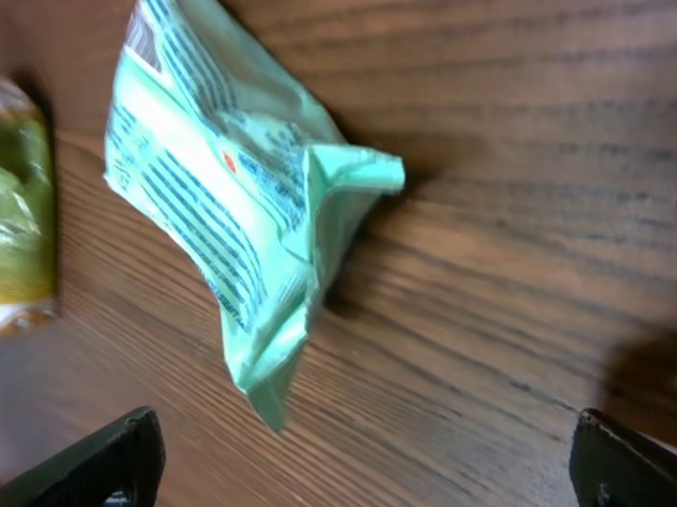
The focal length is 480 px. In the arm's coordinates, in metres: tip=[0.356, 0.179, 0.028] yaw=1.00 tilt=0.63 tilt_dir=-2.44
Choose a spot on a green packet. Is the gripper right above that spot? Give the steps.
Green packet: at (233, 162)
Spot straight below the gripper: (445, 365)
Error right in the picture ≈ -0.041 m
Error up in the picture ≈ 0.052 m
Picture right, in the arm's axes = (cos(yaw), sin(yaw)) = (cos(1.00), sin(1.00)) = (0.540, 0.841)
Picture up, in the arm's axes = (-sin(yaw), cos(yaw)) = (-0.841, 0.540)
Move = error right · picture right + error up · picture up = -0.041 · (0.540, 0.841) + 0.052 · (-0.841, 0.540) = (-0.066, -0.006) m
Target = tip + move = (0.356, 0.179) + (-0.066, -0.006) = (0.290, 0.173) m
Length of the move = √((-0.066)² + (-0.006)²) = 0.066 m
Lined up (within 0.02 m)? 0.066 ≥ 0.02, so no
